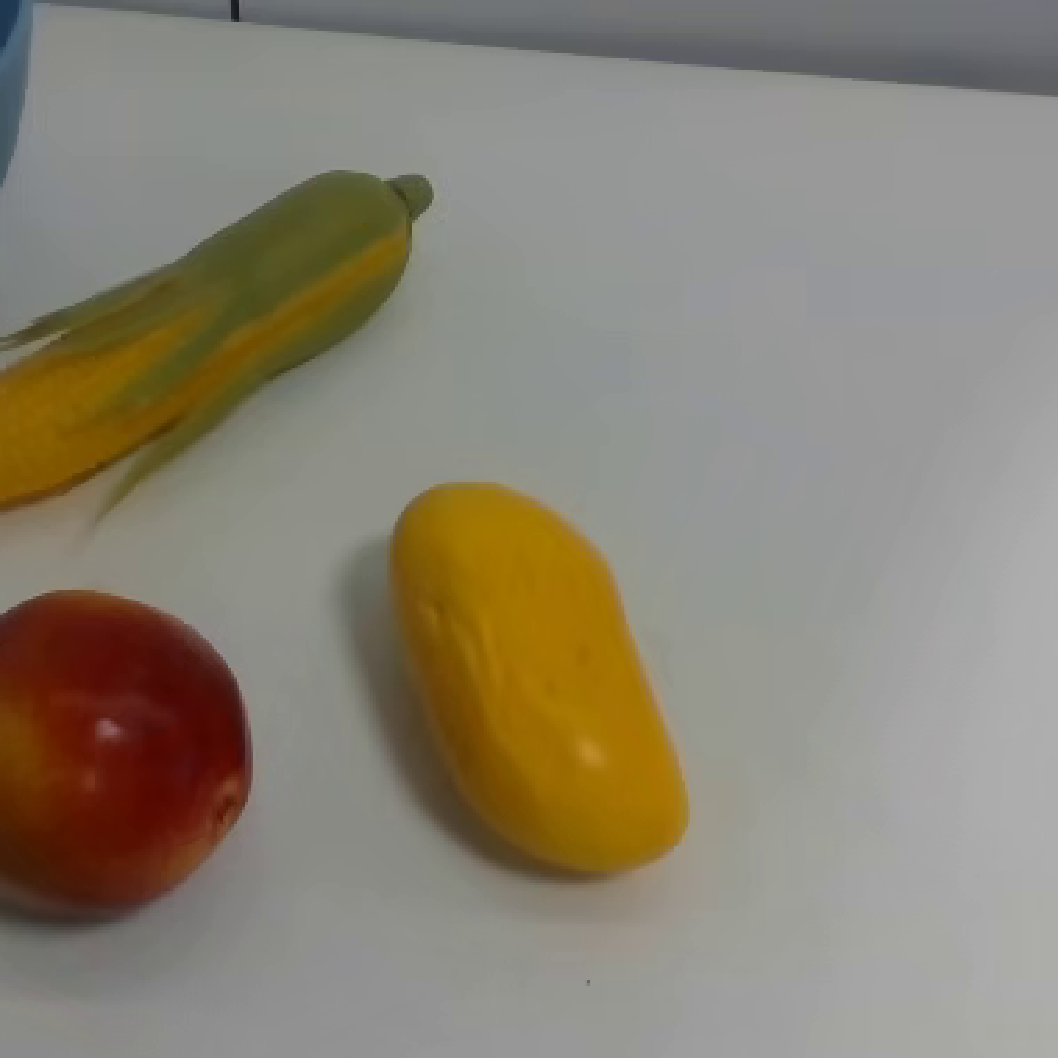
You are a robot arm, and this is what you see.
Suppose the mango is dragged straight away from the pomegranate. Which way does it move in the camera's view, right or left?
right

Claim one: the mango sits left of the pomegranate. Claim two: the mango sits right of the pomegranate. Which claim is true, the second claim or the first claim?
the second claim

